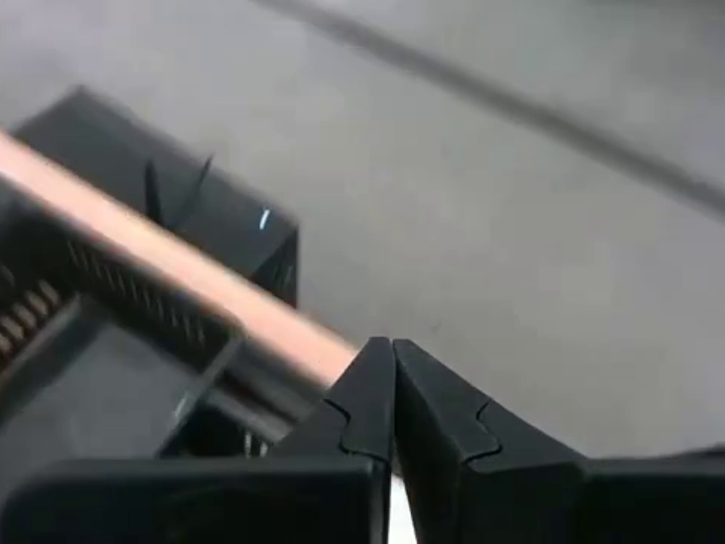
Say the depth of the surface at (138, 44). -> ~1.54 m
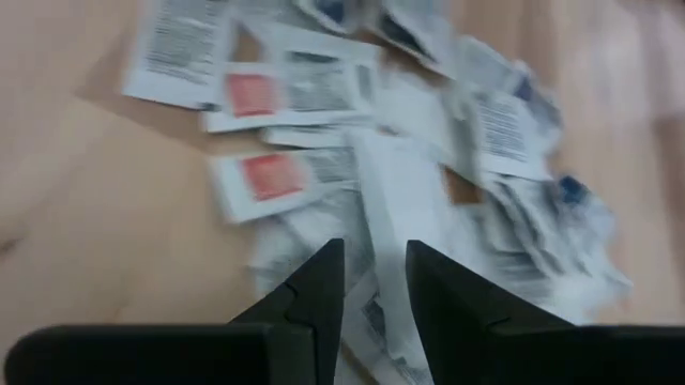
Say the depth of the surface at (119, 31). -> ~0.12 m
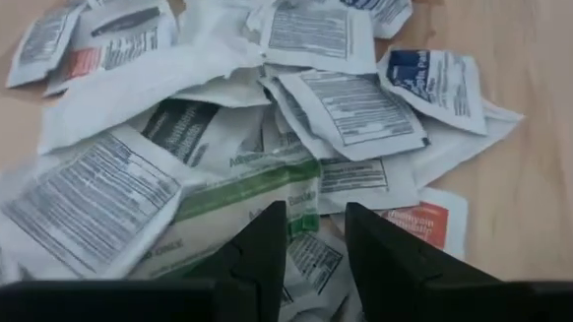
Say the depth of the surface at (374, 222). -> ~0.09 m
